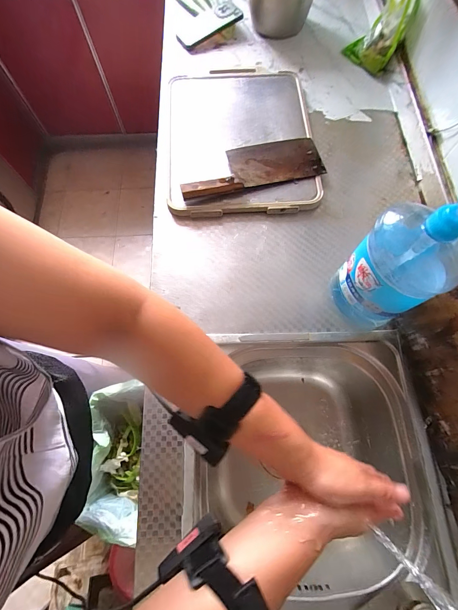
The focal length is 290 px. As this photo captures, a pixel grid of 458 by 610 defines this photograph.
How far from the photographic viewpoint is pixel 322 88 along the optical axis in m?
0.655

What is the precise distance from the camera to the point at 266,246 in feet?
1.796

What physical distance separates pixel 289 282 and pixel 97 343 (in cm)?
36.3

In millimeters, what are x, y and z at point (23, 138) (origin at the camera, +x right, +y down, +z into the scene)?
(-898, -724, 1281)

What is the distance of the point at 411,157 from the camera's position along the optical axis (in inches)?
23.07

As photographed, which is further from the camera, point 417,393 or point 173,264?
point 173,264

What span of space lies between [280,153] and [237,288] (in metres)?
0.293

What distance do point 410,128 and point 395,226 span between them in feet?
1.250

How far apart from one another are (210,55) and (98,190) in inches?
37.54

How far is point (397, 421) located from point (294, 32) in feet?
2.845

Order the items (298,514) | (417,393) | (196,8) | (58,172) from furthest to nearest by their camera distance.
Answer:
(58,172), (196,8), (417,393), (298,514)

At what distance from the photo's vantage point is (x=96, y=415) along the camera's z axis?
1.793 feet

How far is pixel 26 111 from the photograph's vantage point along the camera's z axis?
120.8 cm

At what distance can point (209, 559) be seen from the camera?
0.238 m

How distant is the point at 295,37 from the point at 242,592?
98.0 centimetres

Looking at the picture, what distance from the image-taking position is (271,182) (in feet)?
1.856

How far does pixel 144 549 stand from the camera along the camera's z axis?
1.275ft

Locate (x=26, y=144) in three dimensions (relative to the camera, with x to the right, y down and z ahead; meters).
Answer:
(-0.899, -0.709, 1.301)

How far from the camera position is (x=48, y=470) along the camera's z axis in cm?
27.0

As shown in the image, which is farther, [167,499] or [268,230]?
[268,230]

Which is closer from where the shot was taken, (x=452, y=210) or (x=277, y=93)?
(x=452, y=210)

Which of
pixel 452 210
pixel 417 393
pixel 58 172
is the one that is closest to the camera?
pixel 452 210

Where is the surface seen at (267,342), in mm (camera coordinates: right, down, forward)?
(66, 65, 486)
